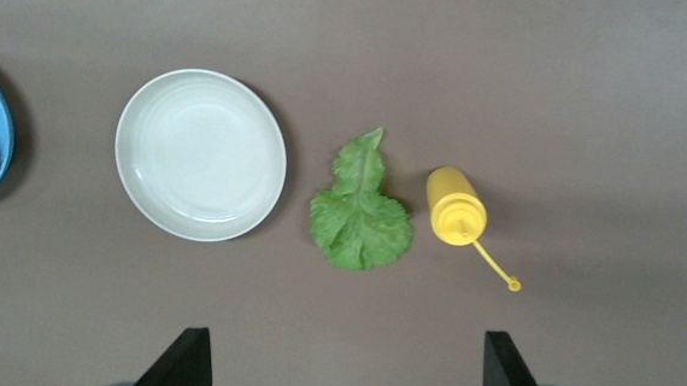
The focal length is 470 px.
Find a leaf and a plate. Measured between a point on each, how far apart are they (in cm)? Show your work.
Leaf: pixel (362, 230), depth ≈ 54.7 cm
Plate: pixel (199, 140), depth ≈ 54.4 cm
Gap across the image ≈ 21.8 cm
Depth gap = 54.7 − 54.4 = 0.3 cm
Total distance = √(gap across the image² + depth gap²) = √(21.8² + 0.3²) = 21.8 cm
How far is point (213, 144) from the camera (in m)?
0.55
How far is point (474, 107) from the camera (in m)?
0.52
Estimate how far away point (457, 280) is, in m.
0.57
